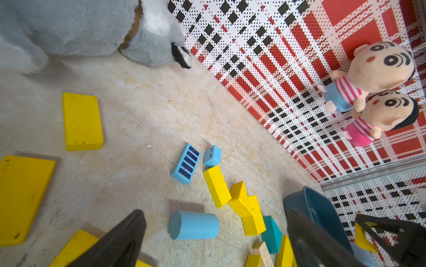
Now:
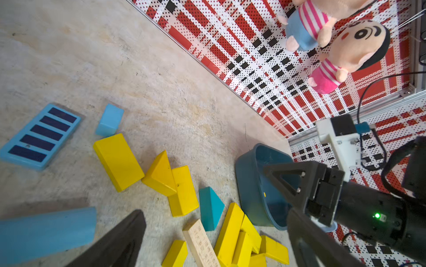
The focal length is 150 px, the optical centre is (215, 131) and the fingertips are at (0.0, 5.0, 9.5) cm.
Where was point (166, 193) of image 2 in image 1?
[243, 215]
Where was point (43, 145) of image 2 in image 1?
[189, 169]
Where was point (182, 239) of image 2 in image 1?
[253, 256]
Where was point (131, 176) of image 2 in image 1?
[225, 197]
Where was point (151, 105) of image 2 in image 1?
[226, 145]
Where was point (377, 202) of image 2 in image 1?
out of view
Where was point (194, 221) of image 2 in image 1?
[260, 242]
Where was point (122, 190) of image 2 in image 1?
[222, 206]
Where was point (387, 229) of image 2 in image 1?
out of view
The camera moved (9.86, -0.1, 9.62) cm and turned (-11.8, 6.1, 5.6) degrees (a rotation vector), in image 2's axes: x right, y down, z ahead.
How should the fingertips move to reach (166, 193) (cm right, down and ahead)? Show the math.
Match in image 1: (243, 215)
Lens distortion: small
Without the rotation = (243, 215) rotated by (11.8, -6.1, -5.6) degrees = (231, 175)
Disparity in x = 231 - 166 = 65 px
Pixels from centre = 231 - 215 = 16 px
Depth = (focal length · move right - pixels from centre · move ahead) / disparity = (150 · 9.86 - 16 · 9.62) / 65 = (1479 - 153.92) / 65 = 1325.08 / 65 = 20.4 cm
Right of the camera ≈ -6.7 cm
Down from the camera ≈ 7.9 cm
From the fingertips = (right, down, depth) - fingertips = (-6.7, 7.9, 20.4) - (0.0, 5.0, 9.5) = (-6.7, 2.9, 10.9) cm
Between the fingers? no
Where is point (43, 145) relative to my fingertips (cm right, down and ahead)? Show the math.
Match in image 1: (189, 169)
Lens distortion: small
Without the rotation = (189, 169) rotated by (11.8, -6.1, -5.6) degrees = (176, 141)
Disparity in x = 176 - 43 = 133 px
Pixels from centre = 176 - 215 = -39 px
Depth = (focal length · move right - pixels from centre · move ahead) / disparity = (150 · 9.86 - (-39) · 9.62) / 133 = (1479 - (-375.18)) / 133 = 1854.18 / 133 = 13.9 cm
Right of the camera = (x - centre x) · depth / focal length = (43 - 215) · 13.9 / 150 = -15.9 cm
Down from the camera = (y - centre y) · depth / focal length = (145 - 131) · 13.9 / 150 = 1.3 cm
From the fingertips = (right, down, depth) - fingertips = (-15.9, 1.3, 13.9) - (0.0, 5.0, 9.5) = (-15.9, -3.7, 4.4) cm
Between the fingers? no
